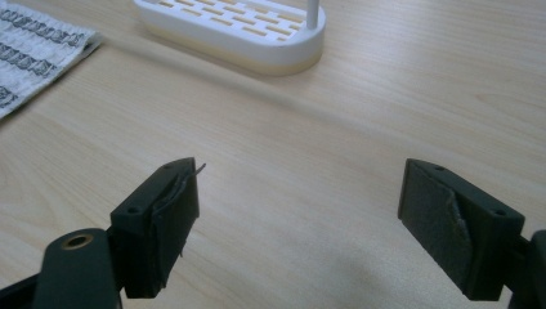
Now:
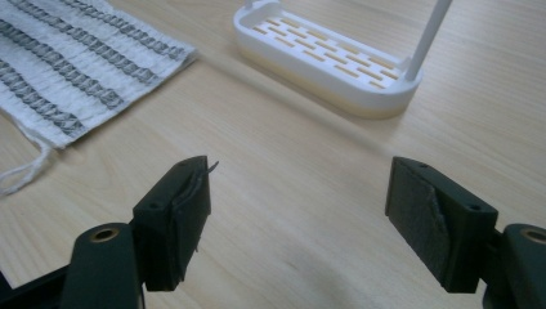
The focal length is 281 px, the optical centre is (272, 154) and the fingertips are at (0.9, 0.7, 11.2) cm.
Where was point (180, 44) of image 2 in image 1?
[82, 30]
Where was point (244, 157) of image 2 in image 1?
[151, 134]
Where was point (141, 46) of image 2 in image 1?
[37, 38]
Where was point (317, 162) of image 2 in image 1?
[227, 127]
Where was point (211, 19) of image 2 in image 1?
[119, 1]
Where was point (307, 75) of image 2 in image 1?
[212, 41]
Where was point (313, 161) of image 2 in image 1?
[223, 126]
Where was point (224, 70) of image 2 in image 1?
[132, 50]
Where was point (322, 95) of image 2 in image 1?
[232, 60]
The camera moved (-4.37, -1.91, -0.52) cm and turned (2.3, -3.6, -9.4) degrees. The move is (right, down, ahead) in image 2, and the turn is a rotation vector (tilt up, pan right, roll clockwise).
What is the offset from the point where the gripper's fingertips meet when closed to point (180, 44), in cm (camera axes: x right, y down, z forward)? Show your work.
In image 1: (82, 30)
Lens distortion: small
Without the rotation = (82, 30) rotated by (-2.3, 3.6, 9.4) degrees = (130, 21)
Disparity in x = 130 - 180 = -50 px
Pixels from centre = 130 - 272 = -142 px
Depth = (focal length · move right - pixels from centre · move ahead) / disparity = (281 · (-4.37) - (-142) · (-0.52)) / (-50) = (-1227.97 - 73.84) / (-50) = -1301.81 / (-50) = 26.0 cm
Right of the camera = (x - centre x) · depth / focal length = (180 - 272) · 26.0 / 281 = -8.5 cm
Down from the camera = (y - centre y) · depth / focal length = (44 - 154) · 26.0 / 281 = -10.2 cm
Offset = (right, down, depth) - fingertips = (-8.5, -10.2, 26.0) - (0.9, 0.7, 11.2) = (-9.4, -10.9, 14.8) cm
Would the fingertips close on that exact spot? no
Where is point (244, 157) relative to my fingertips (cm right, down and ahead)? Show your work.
In image 1: (151, 134)
Lens distortion: small
Without the rotation = (151, 134) rotated by (-2.3, 3.6, 9.4) degrees = (175, 128)
Disparity in x = 175 - 244 = -69 px
Pixels from centre = 175 - 272 = -97 px
Depth = (focal length · move right - pixels from centre · move ahead) / disparity = (281 · (-4.37) - (-97) · (-0.52)) / (-69) = (-1227.97 - 50.44) / (-69) = -1278.41 / (-69) = 18.5 cm
Right of the camera = (x - centre x) · depth / focal length = (244 - 272) · 18.5 / 281 = -1.8 cm
Down from the camera = (y - centre y) · depth / focal length = (157 - 154) · 18.5 / 281 = 0.2 cm
Offset = (right, down, depth) - fingertips = (-1.8, 0.2, 18.5) - (0.9, 0.7, 11.2) = (-2.7, -0.5, 7.3) cm
Would the fingertips close on that exact spot? no
